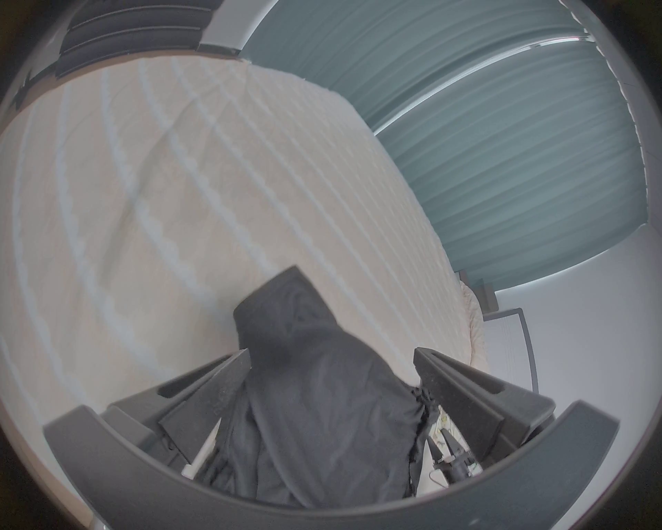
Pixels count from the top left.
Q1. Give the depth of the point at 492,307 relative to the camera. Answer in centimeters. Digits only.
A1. 124.1

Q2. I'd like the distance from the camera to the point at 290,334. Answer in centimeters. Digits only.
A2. 18.9

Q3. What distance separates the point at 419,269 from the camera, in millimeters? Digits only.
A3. 569

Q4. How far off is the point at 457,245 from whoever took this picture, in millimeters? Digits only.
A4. 1340

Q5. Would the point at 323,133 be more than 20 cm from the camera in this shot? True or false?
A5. True

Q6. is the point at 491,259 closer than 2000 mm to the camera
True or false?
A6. True

